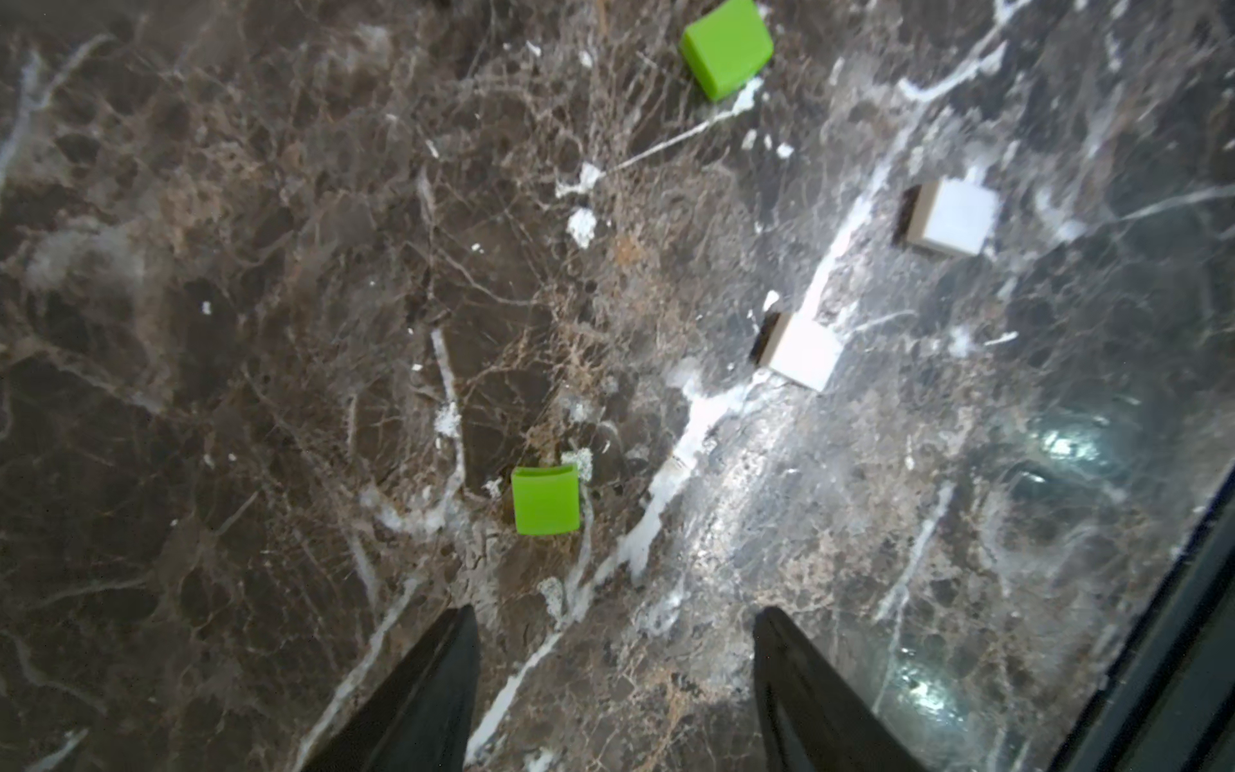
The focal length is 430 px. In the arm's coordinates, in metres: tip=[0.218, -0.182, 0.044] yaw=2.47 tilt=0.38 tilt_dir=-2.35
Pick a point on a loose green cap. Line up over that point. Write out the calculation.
Loose green cap: at (544, 500)
Where the gripper would land: (607, 553)
Error right in the image: about -0.017 m
Error up in the image: about 0.018 m
Image right, in the arm's axes = (cos(yaw), sin(yaw)) = (cos(2.47), sin(2.47)) = (-0.783, 0.622)
Image up, in the arm's axes = (-sin(yaw), cos(yaw)) = (-0.622, -0.783)
Move = error right * image right + error up * image up = -0.017 * (-0.783, 0.622) + 0.018 * (-0.622, -0.783) = (0.002, -0.025) m
Goal = tip + move = (0.218, -0.182) + (0.002, -0.025) = (0.220, -0.207) m
Distance to move = sqrt(0.002^2 + (-0.025)^2) = 0.025 m
Lined up before the move (within 0.02 m)? 0.025 >= 0.02, so no
